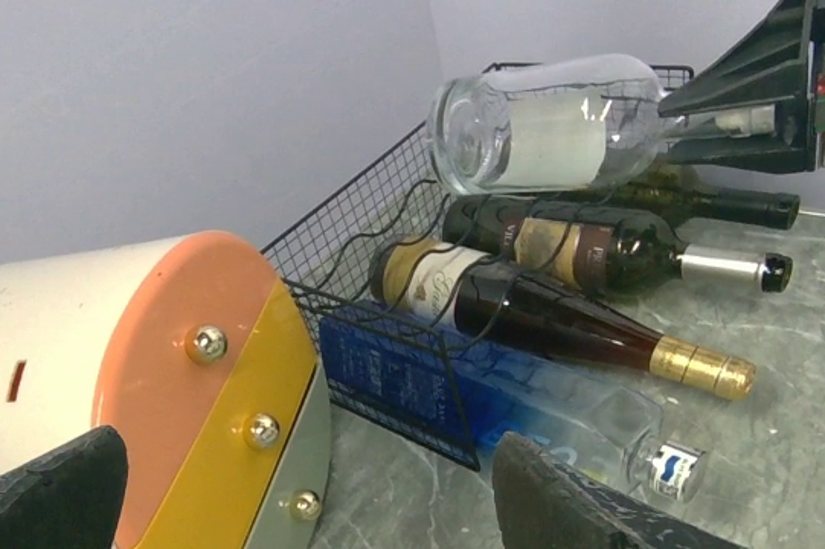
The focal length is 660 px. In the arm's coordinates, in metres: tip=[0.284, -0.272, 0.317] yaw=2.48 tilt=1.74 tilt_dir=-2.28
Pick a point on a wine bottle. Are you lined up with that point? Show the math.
Wine bottle: pixel (441, 279)
Where the gripper would land if lowered vertically: below the picture
Error right in the picture ≈ 0.031 m
Error up in the picture ≈ 0.378 m
Picture right, in the arm's axes = (cos(yaw), sin(yaw)) = (cos(2.48), sin(2.48)) = (-0.789, 0.614)
Picture up, in the arm's axes = (-sin(yaw), cos(yaw)) = (-0.614, -0.789)
Move = error right × picture right + error up × picture up = 0.031 × (-0.789, 0.614) + 0.378 × (-0.614, -0.789) = (-0.257, -0.279) m
Goal = tip + move = (0.284, -0.272) + (-0.257, -0.279) = (0.027, -0.551) m
Distance to move = √((-0.257)² + (-0.279)²) = 0.379 m
Lined up (within 0.02 m)? 0.379 ≥ 0.02, so no
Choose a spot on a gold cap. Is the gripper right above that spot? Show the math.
Gold cap: pixel (688, 363)
Where the gripper would land if lowered vertically: below the picture
Error right in the picture ≈ 0.188 m
Error up in the picture ≈ 0.254 m
Picture right, in the arm's axes = (cos(yaw), sin(yaw)) = (cos(2.48), sin(2.48)) = (-0.789, 0.614)
Picture up, in the arm's axes = (-sin(yaw), cos(yaw)) = (-0.614, -0.789)
Move = error right × picture right + error up × picture up = 0.188 × (-0.789, 0.614) + 0.254 × (-0.614, -0.789) = (-0.304, -0.085) m
Goal = tip + move = (0.284, -0.272) + (-0.304, -0.085) = (-0.020, -0.357) m
Distance to move = √((-0.304)² + (-0.085)²) = 0.316 m
Lined up (within 0.02 m)? 0.316 ≥ 0.02, so no
